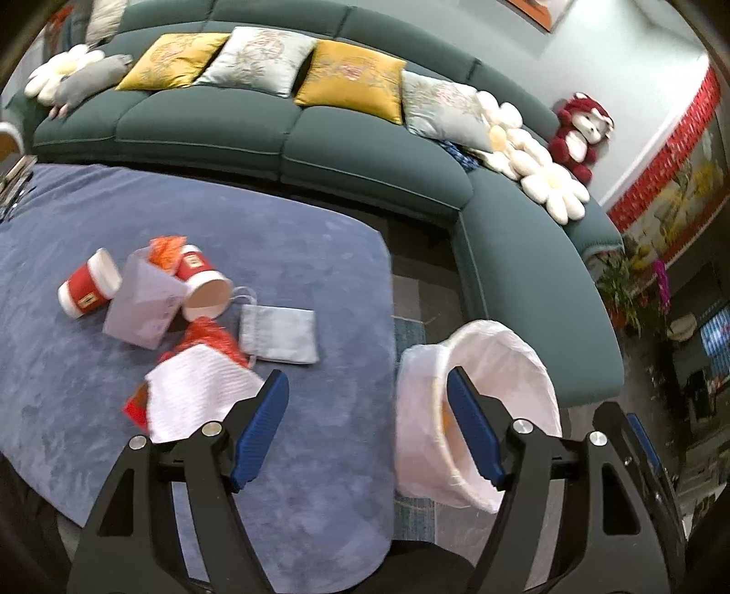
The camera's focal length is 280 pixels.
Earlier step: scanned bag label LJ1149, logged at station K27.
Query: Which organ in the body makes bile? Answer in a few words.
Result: The liver.
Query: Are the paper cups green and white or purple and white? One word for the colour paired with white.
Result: Red
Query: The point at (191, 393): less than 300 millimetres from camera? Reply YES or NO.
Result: YES
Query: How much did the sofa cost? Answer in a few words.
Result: Can't tell from the photo.
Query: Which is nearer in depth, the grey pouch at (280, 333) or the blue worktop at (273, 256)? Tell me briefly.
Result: the grey pouch
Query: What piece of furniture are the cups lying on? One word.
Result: Table
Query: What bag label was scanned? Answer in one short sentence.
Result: The scanned bag label was LJ1149.
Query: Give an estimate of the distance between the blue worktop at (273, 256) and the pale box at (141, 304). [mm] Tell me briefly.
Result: Somewhere around 220 millimetres.
